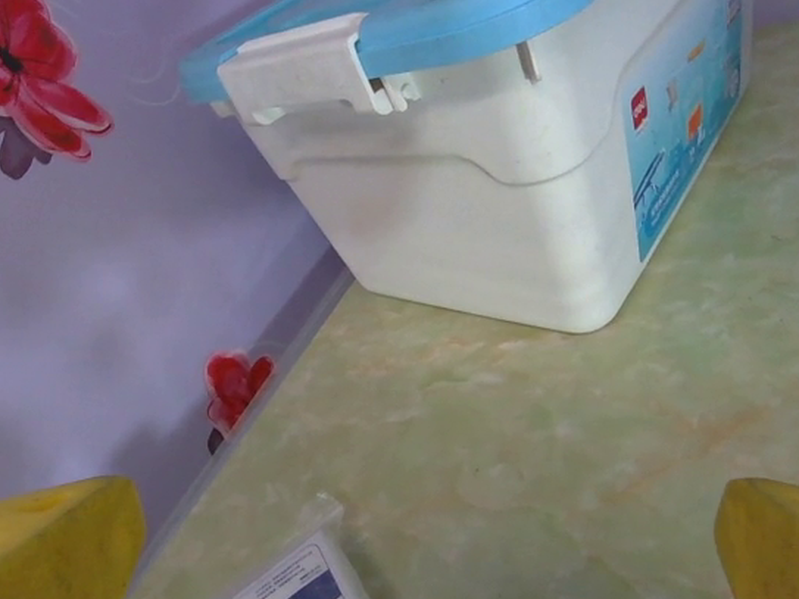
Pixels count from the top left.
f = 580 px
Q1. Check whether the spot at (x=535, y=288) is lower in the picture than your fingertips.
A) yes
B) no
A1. B

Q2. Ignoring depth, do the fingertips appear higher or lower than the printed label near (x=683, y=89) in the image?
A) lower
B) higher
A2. A

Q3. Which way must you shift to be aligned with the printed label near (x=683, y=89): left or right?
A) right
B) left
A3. A

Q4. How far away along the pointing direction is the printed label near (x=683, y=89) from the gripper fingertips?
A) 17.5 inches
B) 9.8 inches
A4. B

